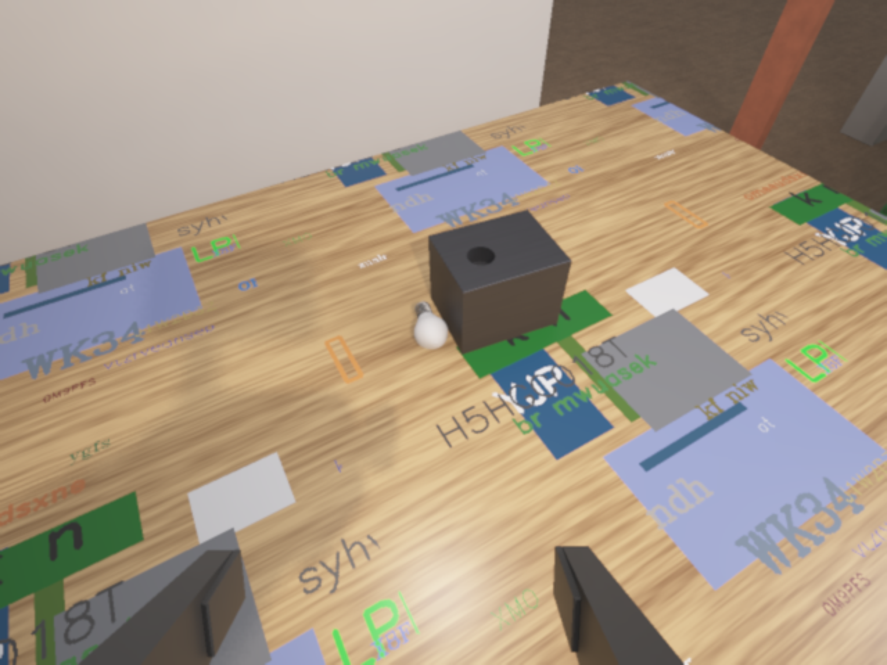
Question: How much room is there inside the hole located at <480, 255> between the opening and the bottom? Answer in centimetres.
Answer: 1.6 centimeters.

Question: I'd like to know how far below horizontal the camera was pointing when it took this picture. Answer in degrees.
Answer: 49 degrees.

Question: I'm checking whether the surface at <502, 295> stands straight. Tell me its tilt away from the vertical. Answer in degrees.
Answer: 0 degrees.

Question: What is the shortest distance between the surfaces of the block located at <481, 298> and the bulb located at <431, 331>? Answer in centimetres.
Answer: 0.5 centimeters.

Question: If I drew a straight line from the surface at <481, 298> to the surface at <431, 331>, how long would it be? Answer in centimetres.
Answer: 5.3 centimeters.

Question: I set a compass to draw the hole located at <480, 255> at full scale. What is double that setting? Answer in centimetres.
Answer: 2.2 centimeters.

